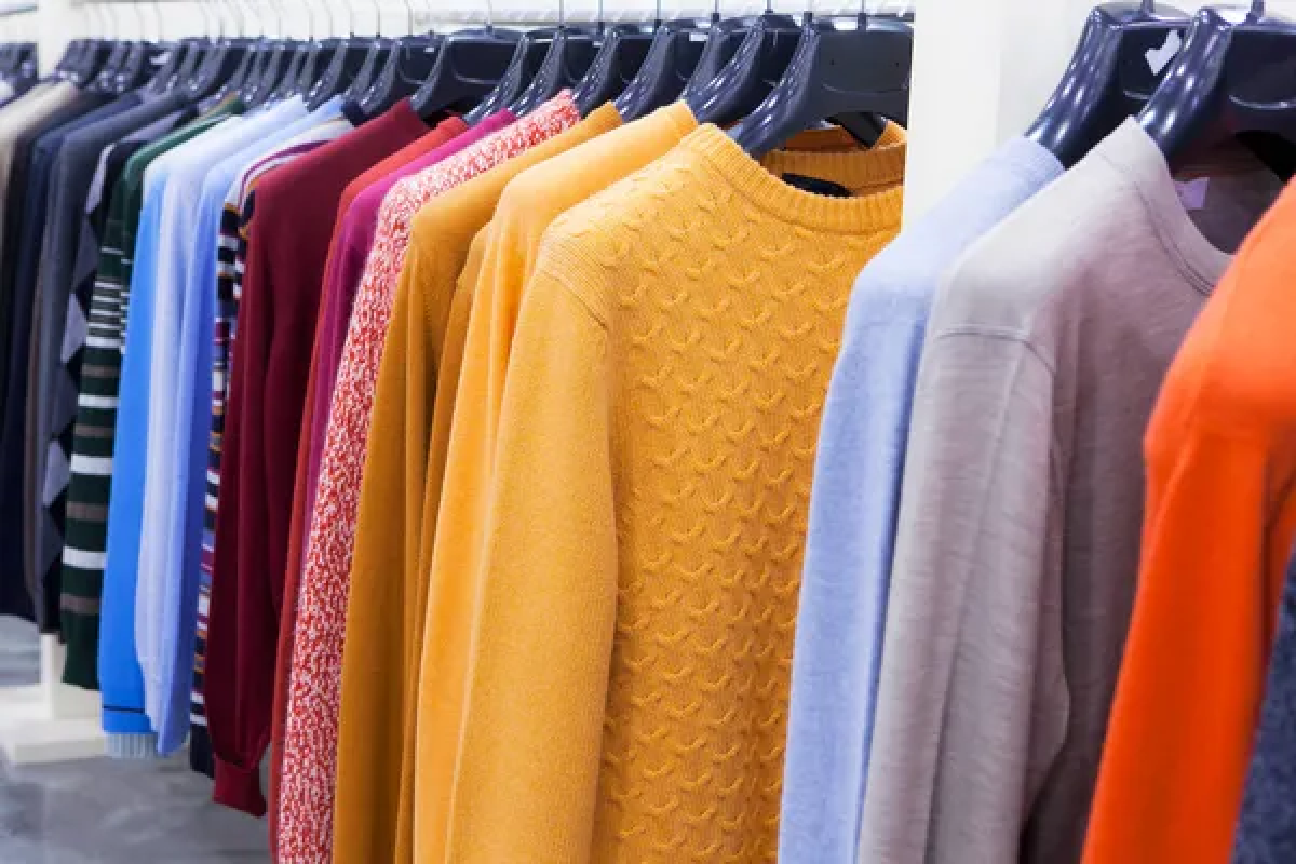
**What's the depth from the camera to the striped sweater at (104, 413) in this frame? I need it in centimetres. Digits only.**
279.1

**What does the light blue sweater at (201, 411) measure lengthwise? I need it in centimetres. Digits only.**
65.0

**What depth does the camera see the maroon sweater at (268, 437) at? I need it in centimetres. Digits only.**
243.4

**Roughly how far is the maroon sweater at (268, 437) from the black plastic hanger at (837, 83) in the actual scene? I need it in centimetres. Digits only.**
72.8

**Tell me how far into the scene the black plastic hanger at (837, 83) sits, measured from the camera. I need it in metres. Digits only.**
1.999

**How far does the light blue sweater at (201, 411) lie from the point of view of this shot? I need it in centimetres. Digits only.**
258.5

